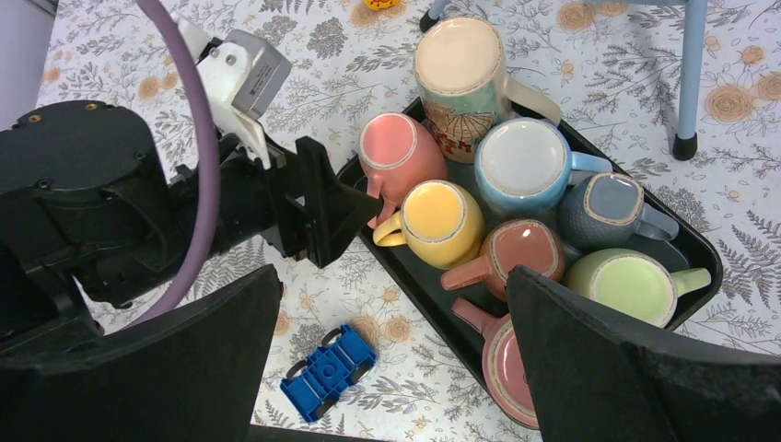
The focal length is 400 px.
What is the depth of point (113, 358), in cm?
6.5
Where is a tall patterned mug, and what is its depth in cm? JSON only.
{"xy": [467, 87], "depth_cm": 31.9}
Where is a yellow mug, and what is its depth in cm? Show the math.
Position in the image: (437, 220)
Endpoints: (420, 258), (448, 182)
Size in the image = √((448 - 420)² + (258 - 182)²) = 81 px
True size ≈ 7.2 cm
Depth = focal length · true size / size in the image = 400 · 7.2 / 81 = 35.6 cm
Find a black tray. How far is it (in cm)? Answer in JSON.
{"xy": [687, 252], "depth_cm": 36.7}
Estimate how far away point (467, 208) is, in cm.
33.8
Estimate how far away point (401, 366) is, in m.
0.426
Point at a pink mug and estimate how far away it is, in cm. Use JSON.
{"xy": [400, 154], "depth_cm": 36.1}
